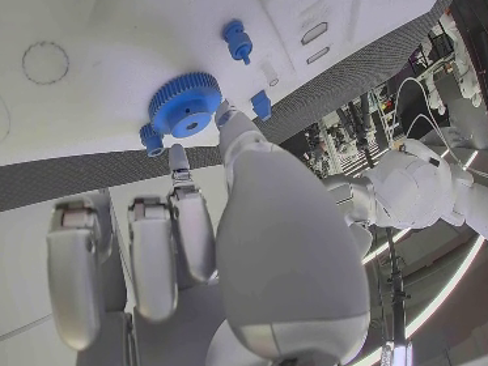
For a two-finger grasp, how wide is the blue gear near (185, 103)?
6 centimeters
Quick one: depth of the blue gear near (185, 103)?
12 centimeters
